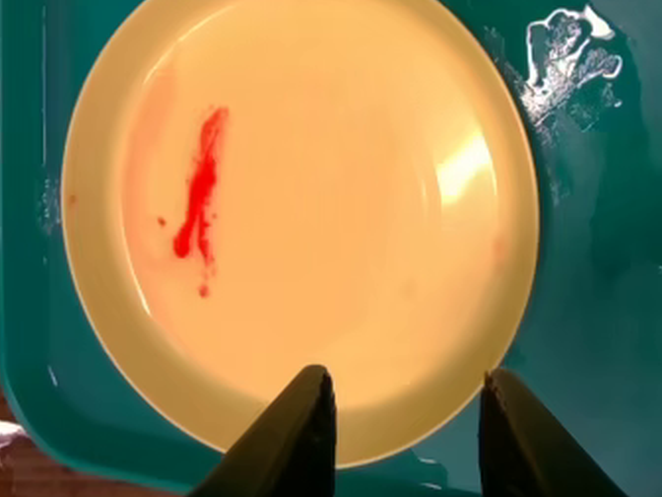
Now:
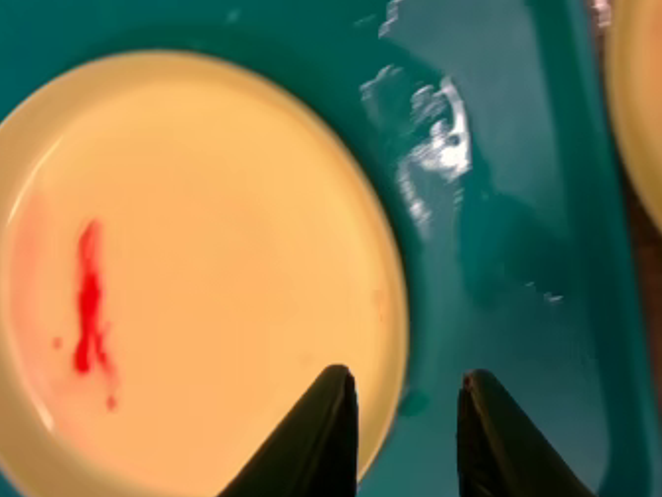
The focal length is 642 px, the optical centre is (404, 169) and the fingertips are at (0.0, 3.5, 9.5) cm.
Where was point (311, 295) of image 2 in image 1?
[429, 226]
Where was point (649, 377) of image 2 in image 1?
out of view
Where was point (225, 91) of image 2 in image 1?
[382, 3]
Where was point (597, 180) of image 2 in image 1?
out of view
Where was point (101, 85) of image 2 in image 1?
out of view
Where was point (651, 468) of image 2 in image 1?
out of view
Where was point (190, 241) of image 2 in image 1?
[314, 149]
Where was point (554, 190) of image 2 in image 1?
out of view
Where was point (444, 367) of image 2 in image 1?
[550, 328]
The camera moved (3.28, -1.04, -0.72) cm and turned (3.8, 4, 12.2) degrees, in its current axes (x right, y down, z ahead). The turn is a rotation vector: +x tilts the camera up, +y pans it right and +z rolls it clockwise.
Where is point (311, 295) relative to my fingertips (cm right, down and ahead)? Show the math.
In image 1: (429, 226)
Lens distortion: small
Corrected for the turn = (429, 226) rotated by (-3.8, -4, -12.2) degrees = (401, 267)
Disparity in x = 401 - 311 = 90 px
Pixels from centre = 401 - 404 = -3 px
Depth = (focal length * move right - pixels from centre * move ahead) / disparity = (642 * 3.28 - (-3) * (-0.72)) / 90 = (2105.76 - 2.16) / 90 = 2103.6 / 90 = 23.4 cm
Right of the camera = (x - centre x) * depth / focal length = (311 - 404) * 23.4 / 642 = -3.4 cm
Down from the camera = (y - centre y) * depth / focal length = (295 - 169) * 23.4 / 642 = 4.6 cm
Offset = (right, down, depth) - fingertips = (-3.4, 4.6, 23.4) - (0.0, 3.5, 9.5) = (-3.4, 1.1, 13.9) cm
Would closing now pinch that exact spot? no
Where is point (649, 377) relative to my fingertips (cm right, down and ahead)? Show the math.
In image 1: out of view, so can't triangulate
Depth: about 20.0 cm
Right of the camera = (x - centre x) * depth / focal length = (649 - 404) * 20.0 / 642 = 7.6 cm
Down from the camera = (y - centre y) * depth / focal length = (377 - 169) * 20.0 / 642 = 6.5 cm
Offset = (right, down, depth) - fingertips = (7.6, 6.5, 20.0) - (0.0, 3.5, 9.5) = (7.6, 3.0, 10.5) cm
Would closing now pinch that exact spot? no
